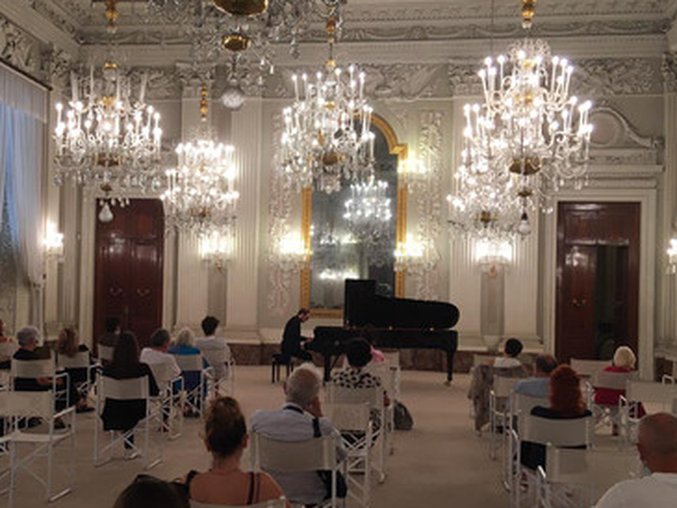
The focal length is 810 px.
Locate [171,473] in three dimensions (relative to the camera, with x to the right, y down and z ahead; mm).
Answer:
(-1329, 1752, 6319)

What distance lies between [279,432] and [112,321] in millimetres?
5601

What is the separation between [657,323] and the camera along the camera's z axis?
14.2 m

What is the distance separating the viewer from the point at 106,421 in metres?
6.38

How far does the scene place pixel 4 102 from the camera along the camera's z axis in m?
12.0

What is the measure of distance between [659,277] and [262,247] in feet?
22.4

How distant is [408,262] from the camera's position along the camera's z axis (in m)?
14.5

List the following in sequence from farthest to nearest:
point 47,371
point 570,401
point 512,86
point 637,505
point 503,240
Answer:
point 503,240
point 512,86
point 47,371
point 570,401
point 637,505

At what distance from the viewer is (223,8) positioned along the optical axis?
226 inches

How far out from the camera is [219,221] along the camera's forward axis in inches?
479

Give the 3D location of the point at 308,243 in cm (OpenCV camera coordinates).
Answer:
(-54, -18, 1462)

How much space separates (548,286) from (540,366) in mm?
7978

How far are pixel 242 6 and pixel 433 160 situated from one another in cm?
919

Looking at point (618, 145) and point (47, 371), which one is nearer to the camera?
point (47, 371)

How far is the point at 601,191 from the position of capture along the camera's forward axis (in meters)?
14.4

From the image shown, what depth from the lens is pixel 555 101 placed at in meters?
8.86

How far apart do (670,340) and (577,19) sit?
558 centimetres

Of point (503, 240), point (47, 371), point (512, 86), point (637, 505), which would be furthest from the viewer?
point (503, 240)

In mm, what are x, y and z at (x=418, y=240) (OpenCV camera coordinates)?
(1394, -241, 14550)

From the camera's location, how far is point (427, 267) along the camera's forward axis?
14527mm

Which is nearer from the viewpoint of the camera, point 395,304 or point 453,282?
point 395,304

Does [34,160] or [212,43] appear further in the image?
[34,160]

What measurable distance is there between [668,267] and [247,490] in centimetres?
1244
